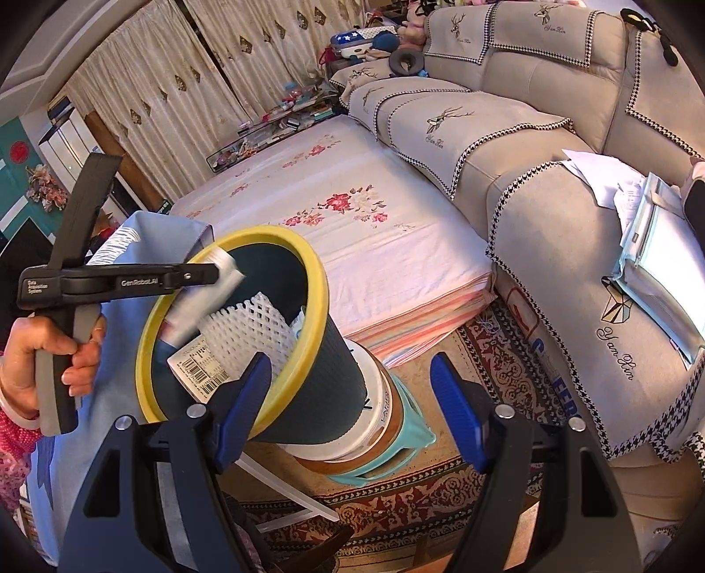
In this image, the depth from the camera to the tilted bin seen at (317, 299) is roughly 19 cm.
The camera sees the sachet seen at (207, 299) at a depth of 26 cm.
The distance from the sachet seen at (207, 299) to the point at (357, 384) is 20 cm.
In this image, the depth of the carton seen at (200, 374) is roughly 24 cm.
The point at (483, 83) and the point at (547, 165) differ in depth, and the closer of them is the point at (547, 165).
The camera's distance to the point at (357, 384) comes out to 33 cm.
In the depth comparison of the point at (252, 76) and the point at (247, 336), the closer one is the point at (247, 336).
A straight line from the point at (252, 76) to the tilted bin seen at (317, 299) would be 277 cm long.
